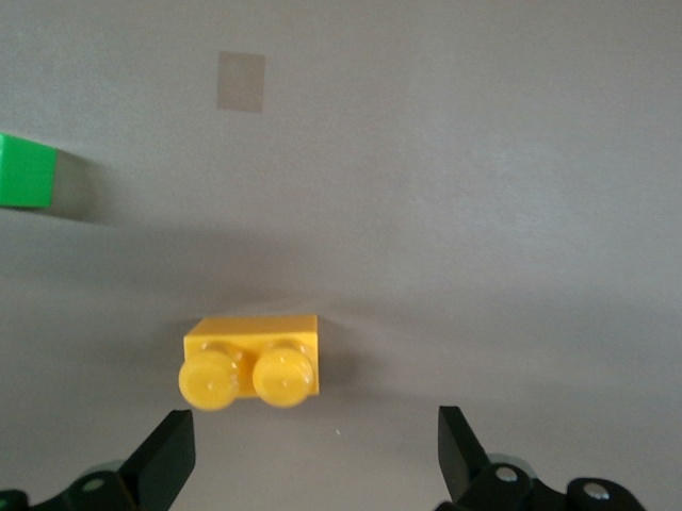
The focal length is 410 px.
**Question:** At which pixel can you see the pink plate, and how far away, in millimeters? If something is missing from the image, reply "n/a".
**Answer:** n/a

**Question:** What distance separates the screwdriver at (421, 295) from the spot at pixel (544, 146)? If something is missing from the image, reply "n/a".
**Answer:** n/a

